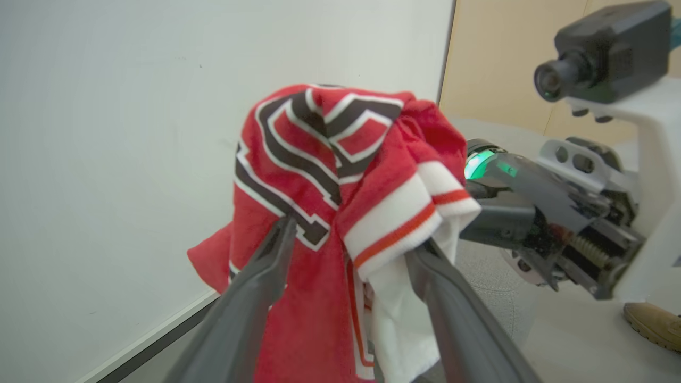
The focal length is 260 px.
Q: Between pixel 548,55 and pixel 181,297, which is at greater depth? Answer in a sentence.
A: Of pixel 548,55 and pixel 181,297, the one sitting further away is pixel 548,55.
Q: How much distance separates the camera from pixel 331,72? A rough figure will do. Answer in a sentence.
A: Pixel 331,72 sits 80 centimetres from the camera.
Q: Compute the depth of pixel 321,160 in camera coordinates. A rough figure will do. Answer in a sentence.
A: Pixel 321,160 sits 10 centimetres from the camera.
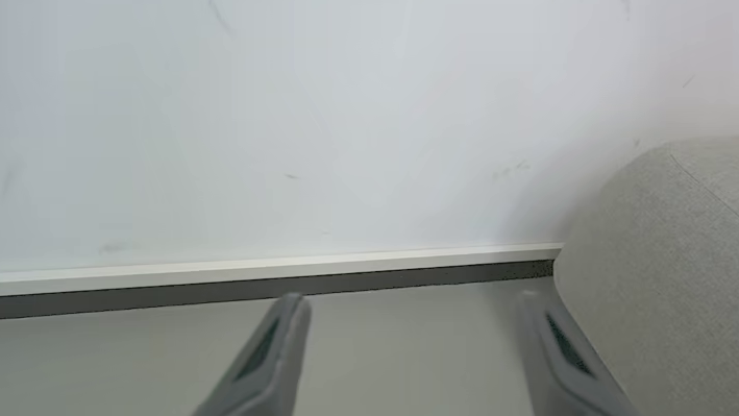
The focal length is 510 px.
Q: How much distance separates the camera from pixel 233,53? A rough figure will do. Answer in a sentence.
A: Pixel 233,53 sits 52 centimetres from the camera.
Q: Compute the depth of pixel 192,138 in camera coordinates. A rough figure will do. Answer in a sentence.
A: Pixel 192,138 sits 56 centimetres from the camera.
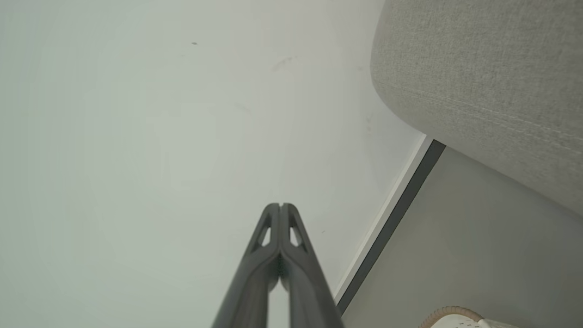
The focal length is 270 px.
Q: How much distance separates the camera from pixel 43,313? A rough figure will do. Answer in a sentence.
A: Pixel 43,313 sits 67 centimetres from the camera.
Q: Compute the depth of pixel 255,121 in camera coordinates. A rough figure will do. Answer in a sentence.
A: Pixel 255,121 sits 56 centimetres from the camera.
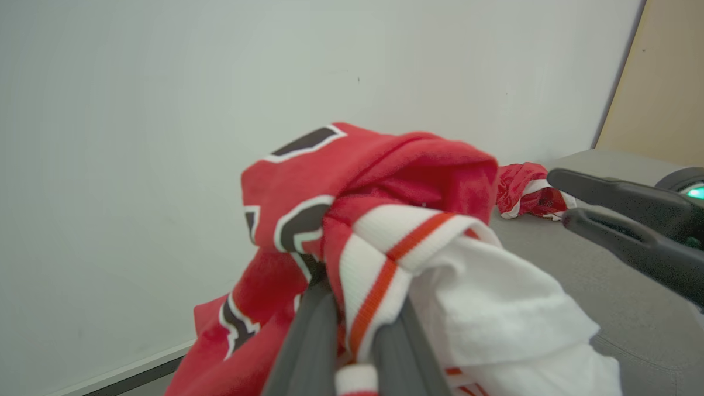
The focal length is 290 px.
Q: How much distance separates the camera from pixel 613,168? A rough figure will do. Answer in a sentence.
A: Pixel 613,168 sits 80 centimetres from the camera.
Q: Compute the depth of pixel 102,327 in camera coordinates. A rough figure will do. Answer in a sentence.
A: Pixel 102,327 sits 52 centimetres from the camera.
